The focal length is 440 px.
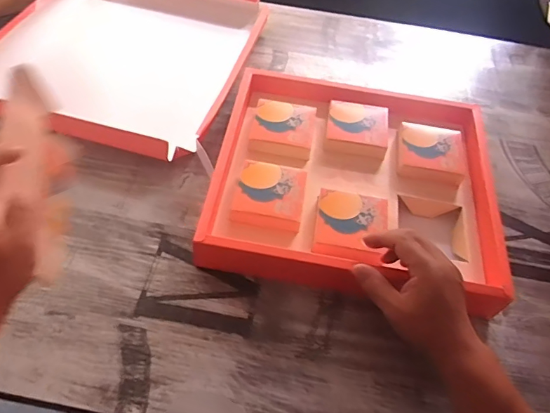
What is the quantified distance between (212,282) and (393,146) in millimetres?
314

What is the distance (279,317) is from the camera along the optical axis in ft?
1.688

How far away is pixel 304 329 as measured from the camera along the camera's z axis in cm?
50.7

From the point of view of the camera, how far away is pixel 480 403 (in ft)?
1.337

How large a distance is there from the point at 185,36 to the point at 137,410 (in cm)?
64.9

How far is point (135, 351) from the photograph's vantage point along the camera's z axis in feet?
1.558

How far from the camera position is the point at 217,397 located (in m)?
0.460

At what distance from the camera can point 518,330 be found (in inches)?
21.06

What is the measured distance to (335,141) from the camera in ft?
2.080

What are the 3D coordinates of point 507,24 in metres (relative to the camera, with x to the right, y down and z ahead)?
(0.522, -0.408, 1.013)

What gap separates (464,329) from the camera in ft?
1.390

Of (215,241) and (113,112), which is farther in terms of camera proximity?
(113,112)

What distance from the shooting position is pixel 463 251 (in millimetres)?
568

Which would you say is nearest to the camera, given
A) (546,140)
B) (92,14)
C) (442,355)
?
(442,355)

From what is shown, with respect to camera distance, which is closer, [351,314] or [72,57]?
[351,314]

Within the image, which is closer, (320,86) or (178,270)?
(178,270)

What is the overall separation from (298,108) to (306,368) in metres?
0.362

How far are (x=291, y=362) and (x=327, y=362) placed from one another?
0.131ft

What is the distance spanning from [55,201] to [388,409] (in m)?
0.467

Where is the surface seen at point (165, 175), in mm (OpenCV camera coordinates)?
(-156, -44, 629)

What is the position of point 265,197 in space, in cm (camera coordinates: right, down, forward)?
(-1.2, -1.1, 55.2)

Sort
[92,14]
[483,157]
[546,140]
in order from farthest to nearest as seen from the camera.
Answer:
1. [92,14]
2. [546,140]
3. [483,157]

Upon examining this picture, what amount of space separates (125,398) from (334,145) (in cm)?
41.2
